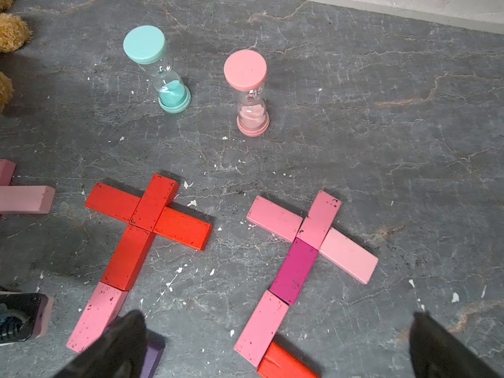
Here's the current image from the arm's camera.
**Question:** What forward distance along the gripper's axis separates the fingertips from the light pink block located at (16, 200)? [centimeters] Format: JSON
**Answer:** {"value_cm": 19.9}

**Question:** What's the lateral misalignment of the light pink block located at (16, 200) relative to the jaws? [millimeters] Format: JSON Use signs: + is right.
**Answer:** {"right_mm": -311}

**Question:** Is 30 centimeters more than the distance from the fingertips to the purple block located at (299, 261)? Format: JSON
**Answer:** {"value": true}

